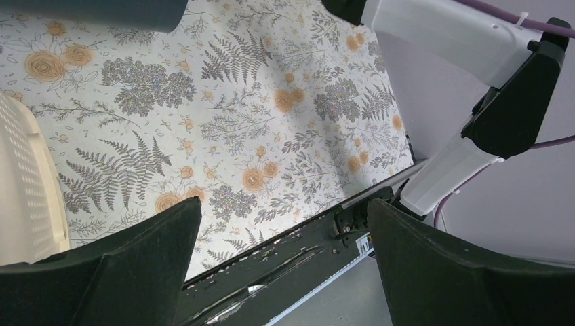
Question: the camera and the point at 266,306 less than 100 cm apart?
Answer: yes

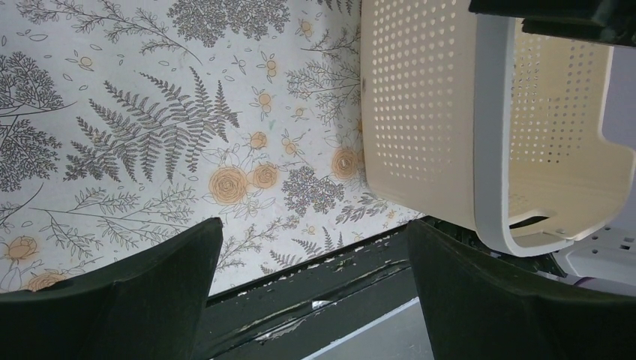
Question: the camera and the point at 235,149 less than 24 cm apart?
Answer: no

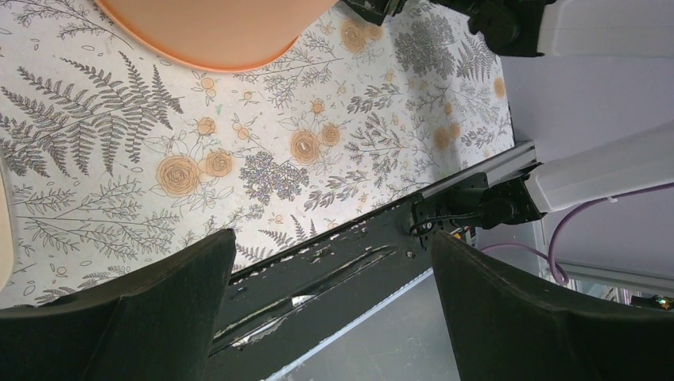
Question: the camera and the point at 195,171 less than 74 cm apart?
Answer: yes

